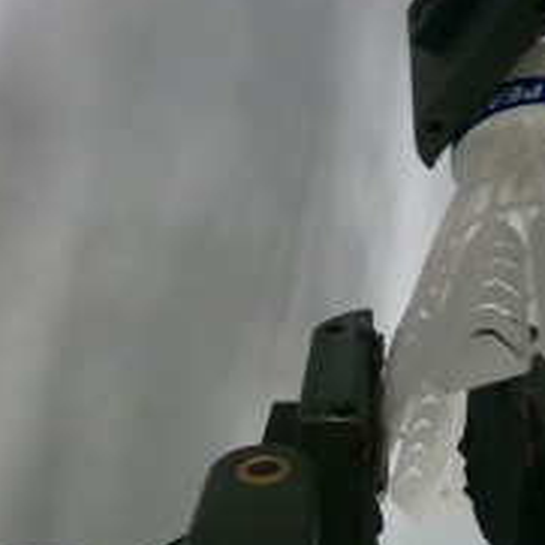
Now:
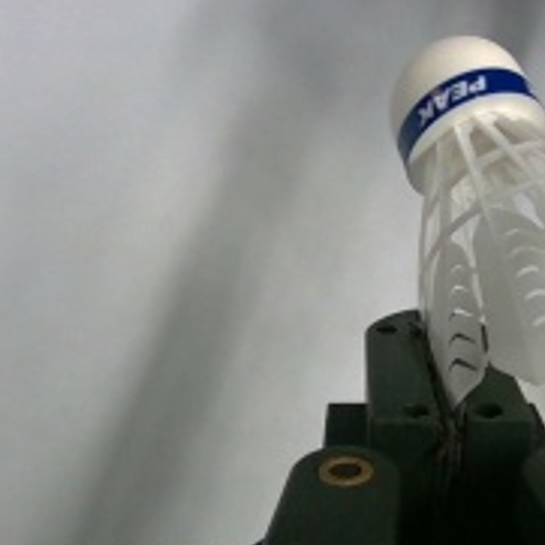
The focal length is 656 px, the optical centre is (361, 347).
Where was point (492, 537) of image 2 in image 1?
on the gripper
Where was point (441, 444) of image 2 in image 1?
on the gripper
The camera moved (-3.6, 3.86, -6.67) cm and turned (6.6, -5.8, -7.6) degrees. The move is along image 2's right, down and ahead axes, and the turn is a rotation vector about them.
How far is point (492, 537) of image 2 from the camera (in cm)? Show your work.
In image 1: it moves with the camera, so can't triangulate
Estimated depth ≈ 8.4 cm
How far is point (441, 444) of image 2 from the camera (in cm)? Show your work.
In image 1: it moves with the camera, so can't triangulate
Estimated depth ≈ 8.3 cm
